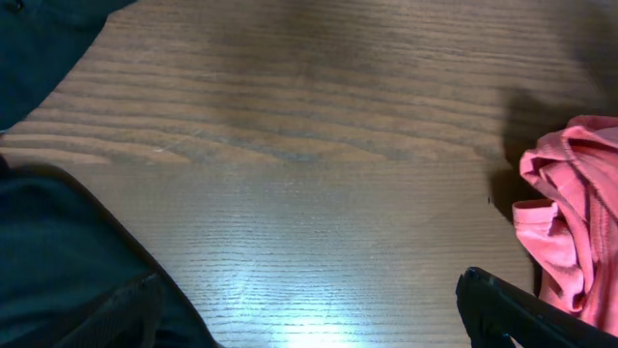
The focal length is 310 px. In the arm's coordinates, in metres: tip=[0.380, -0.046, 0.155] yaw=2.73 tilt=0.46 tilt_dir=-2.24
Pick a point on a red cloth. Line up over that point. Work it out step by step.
Red cloth: at (565, 223)
Spot straight below the gripper: (284, 213)
Gap right in the image ≈ 0.213 m
Gap up in the image ≈ -0.004 m
Image right, in the arm's axes = (cos(yaw), sin(yaw)) = (cos(2.73), sin(2.73)) = (-0.916, 0.400)
Image up, in the arm's axes = (-sin(yaw), cos(yaw)) = (-0.400, -0.916)
Move = gap right × image right + gap up × image up = 0.213 × (-0.916, 0.400) + (-0.004) × (-0.400, -0.916) = (-0.194, 0.089) m
Goal = tip + move = (0.380, -0.046) + (-0.194, 0.089) = (0.186, 0.043) m
Length of the move = √((-0.194)² + 0.089²) = 0.213 m
Already lined up (within 0.02 m)? 0.213 ≥ 0.02, so no
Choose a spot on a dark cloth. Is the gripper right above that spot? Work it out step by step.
Dark cloth: at (50, 28)
Spot straight below the gripper: (284, 213)
Gap right in the image ≈ -0.170 m
Gap up in the image ≈ 0.135 m
Image right, in the arm's axes = (cos(yaw), sin(yaw)) = (cos(2.73), sin(2.73)) = (-0.916, 0.400)
Image up, in the arm's axes = (-sin(yaw), cos(yaw)) = (-0.400, -0.916)
Move = gap right × image right + gap up × image up = -0.170 × (-0.916, 0.400) + 0.135 × (-0.400, -0.916) = (0.102, -0.192) m
Goal = tip + move = (0.380, -0.046) + (0.102, -0.192) = (0.482, -0.238) m
Length of the move = √(0.102² + (-0.192)²) = 0.217 m
Lined up (within 0.02 m)? 0.217 ≥ 0.02, so no
